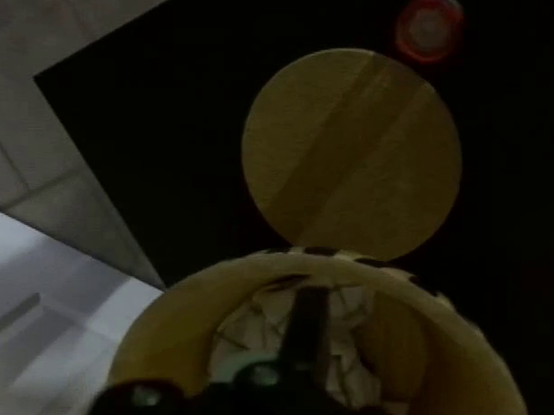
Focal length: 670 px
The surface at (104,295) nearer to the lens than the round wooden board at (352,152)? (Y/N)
N
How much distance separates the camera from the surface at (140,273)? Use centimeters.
153.8
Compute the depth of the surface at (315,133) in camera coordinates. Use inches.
21.6
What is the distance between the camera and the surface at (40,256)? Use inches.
58.5
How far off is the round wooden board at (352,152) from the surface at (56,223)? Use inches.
45.1
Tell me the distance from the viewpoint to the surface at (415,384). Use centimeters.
57.1
